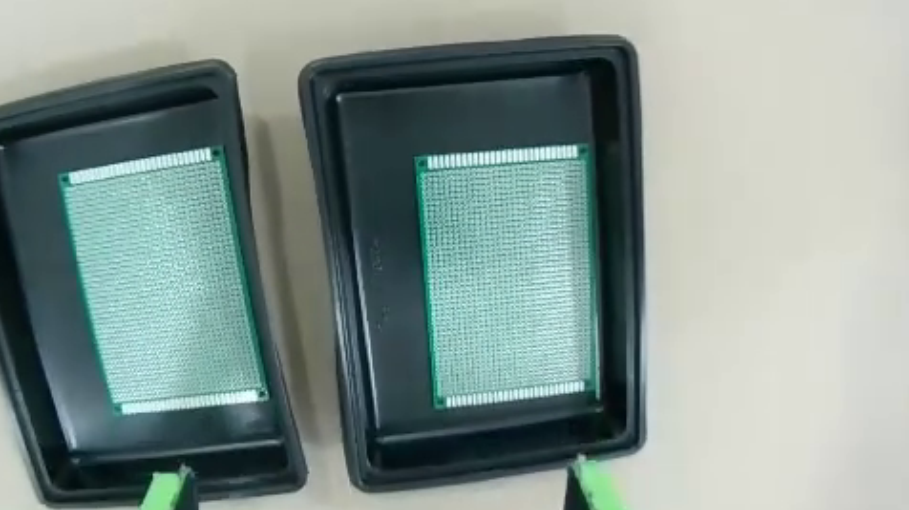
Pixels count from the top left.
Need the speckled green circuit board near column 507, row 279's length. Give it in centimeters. 12.0
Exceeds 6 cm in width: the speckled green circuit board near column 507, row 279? Yes
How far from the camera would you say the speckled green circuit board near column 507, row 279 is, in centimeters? 31.4
